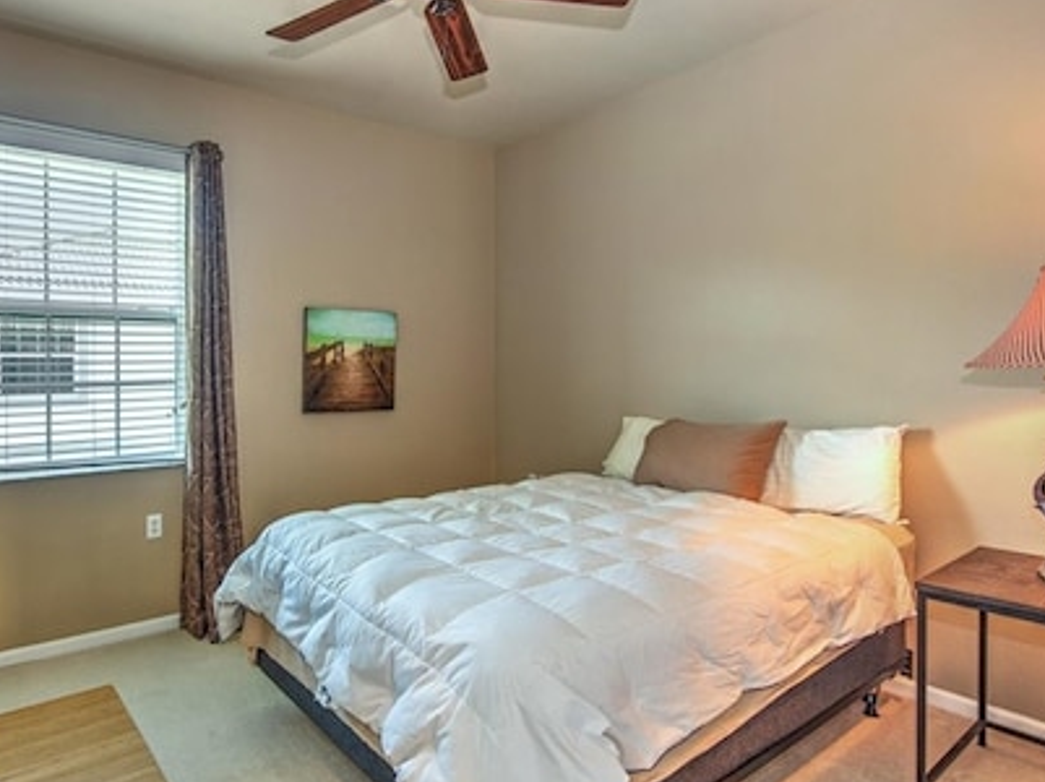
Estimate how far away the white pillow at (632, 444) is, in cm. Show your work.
Edges: (645, 416), (613, 477)
Real size ≈ 36.0 cm
Apparent size = √((645 − 613)² + (477 − 416)²) = 69 px
Focal length ≈ 680 px
Distance = focal length × real size ÷ apparent size = 680 × 36.0 ÷ 69 = 354.8 cm
